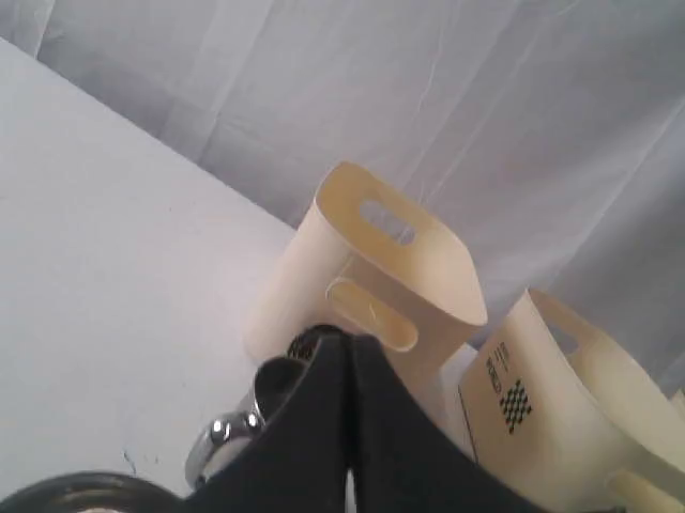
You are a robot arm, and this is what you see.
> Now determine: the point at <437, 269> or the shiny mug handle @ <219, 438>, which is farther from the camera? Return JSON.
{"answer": "point at <437, 269>"}
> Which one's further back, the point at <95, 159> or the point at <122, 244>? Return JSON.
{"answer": "point at <95, 159>"}
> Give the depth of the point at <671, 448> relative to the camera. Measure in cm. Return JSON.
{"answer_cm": 53.2}
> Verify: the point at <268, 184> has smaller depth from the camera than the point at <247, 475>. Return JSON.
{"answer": false}
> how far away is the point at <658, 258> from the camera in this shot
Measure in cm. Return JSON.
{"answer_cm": 75.5}
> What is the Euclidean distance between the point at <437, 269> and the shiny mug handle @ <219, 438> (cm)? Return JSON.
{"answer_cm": 36.8}
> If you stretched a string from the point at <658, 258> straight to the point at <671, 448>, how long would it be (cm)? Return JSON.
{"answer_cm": 31.0}
